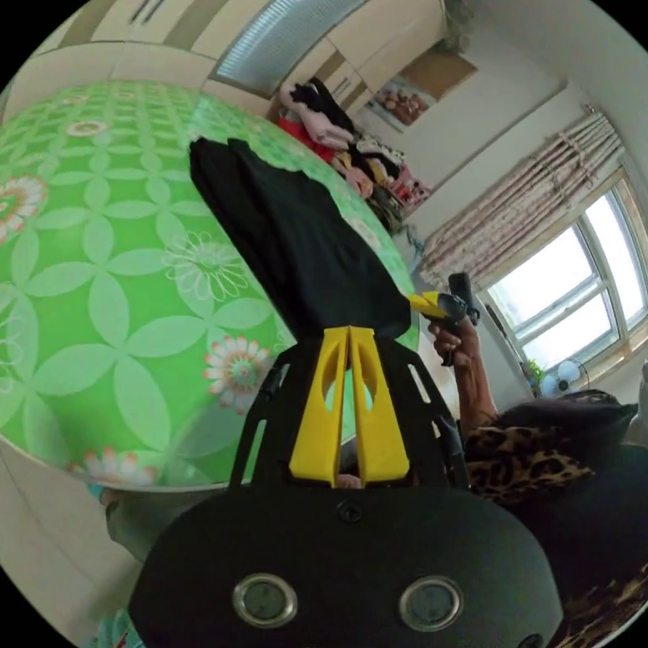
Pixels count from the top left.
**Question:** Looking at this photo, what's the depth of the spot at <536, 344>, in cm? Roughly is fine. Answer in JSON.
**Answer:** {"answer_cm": 207}

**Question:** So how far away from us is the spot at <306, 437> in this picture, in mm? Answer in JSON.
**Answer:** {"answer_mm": 69}

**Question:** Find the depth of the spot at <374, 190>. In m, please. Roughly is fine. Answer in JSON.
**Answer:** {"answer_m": 1.76}

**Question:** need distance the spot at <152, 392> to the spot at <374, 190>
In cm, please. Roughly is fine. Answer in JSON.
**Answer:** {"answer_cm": 207}

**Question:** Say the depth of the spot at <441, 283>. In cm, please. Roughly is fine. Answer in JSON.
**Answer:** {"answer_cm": 198}

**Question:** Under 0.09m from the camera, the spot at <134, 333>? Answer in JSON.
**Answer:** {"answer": false}

